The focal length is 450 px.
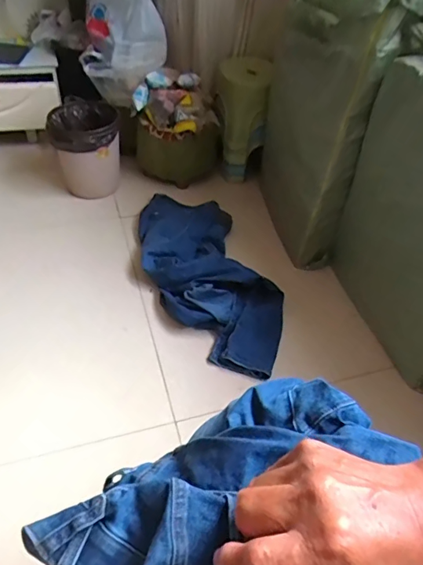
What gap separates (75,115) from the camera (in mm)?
1700

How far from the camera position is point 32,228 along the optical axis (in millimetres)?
1647

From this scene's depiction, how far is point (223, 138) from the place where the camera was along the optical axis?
1.762m

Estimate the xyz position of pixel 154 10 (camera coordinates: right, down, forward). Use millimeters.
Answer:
(-210, -1001, 1653)

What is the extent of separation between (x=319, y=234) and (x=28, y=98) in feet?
4.303

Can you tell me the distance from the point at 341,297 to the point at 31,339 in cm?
94.7

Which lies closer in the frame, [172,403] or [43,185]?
[172,403]

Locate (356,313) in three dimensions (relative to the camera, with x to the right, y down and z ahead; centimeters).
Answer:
(45.0, 9.7, 140.0)

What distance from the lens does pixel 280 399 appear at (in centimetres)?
46.0

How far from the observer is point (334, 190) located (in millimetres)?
1310

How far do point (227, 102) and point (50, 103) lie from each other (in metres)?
0.740

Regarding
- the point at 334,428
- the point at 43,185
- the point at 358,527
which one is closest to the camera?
the point at 358,527

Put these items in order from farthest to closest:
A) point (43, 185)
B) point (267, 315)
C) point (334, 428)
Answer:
point (43, 185) > point (267, 315) > point (334, 428)

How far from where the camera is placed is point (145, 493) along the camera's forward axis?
353mm

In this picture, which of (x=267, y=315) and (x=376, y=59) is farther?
(x=267, y=315)

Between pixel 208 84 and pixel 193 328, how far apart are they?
111.0 cm

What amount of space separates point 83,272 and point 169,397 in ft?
1.900

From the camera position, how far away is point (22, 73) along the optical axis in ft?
6.029

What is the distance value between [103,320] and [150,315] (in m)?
0.136

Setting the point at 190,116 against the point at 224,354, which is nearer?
the point at 224,354

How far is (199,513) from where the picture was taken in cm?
33.9

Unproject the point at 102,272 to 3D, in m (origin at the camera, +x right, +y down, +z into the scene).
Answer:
(-0.352, -0.031, 1.457)

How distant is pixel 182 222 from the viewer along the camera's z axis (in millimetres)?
1492
